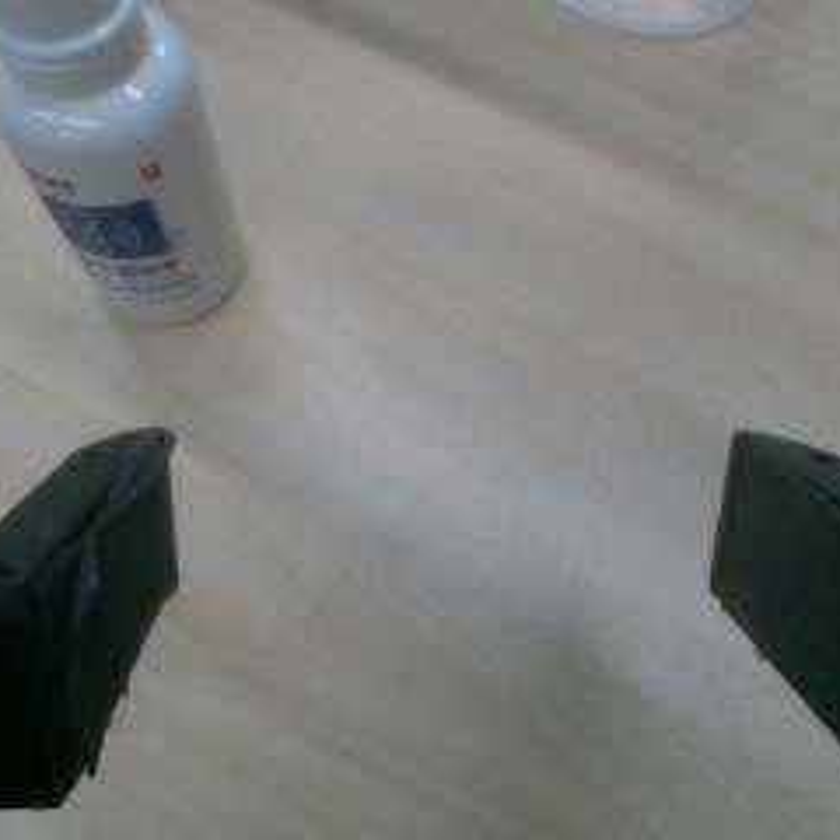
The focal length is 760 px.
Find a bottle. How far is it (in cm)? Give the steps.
Position in the image: (113, 166)
Edges: (25, 177), (208, 129)
Apparent size = sqrt((208 - 25)**2 + (177 - 129)**2) = 189 px
Actual size ~ 2.8 cm
Depth = focal length * actual size / apparent size = 760 * 2.8 / 189 = 11.3 cm
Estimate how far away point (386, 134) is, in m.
0.168
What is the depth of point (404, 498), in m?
0.137
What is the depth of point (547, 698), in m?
0.124
